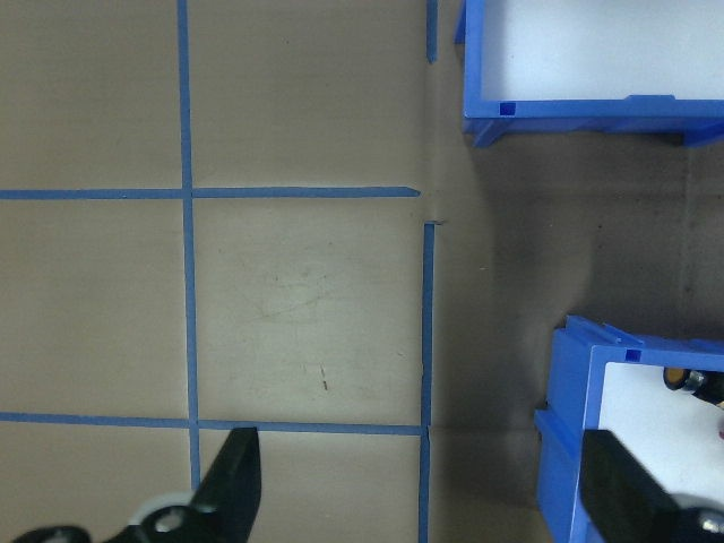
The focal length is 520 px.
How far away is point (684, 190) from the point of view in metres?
0.479

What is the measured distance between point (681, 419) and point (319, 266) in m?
0.364

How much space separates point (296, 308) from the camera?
1.707ft

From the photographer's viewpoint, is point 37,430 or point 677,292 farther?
point 37,430

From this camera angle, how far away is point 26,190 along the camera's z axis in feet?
1.740

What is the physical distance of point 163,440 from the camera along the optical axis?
0.546m

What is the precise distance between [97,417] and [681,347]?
555 millimetres

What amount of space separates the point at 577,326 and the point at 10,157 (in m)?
0.575

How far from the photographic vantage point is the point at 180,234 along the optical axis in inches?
20.57

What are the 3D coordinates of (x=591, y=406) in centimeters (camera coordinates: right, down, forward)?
(16.1, 9.7, 37.5)

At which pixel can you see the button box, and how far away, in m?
(566, 454), 0.412 m

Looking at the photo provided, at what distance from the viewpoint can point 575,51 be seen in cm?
45.7

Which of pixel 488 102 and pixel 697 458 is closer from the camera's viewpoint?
pixel 488 102

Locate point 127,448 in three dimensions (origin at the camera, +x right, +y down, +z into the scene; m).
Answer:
(-0.252, 0.186, 0.550)

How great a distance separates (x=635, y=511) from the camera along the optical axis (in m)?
0.109

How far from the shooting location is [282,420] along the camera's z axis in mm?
533

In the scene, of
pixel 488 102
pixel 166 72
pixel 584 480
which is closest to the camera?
pixel 584 480

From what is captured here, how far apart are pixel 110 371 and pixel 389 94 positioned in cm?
39.8
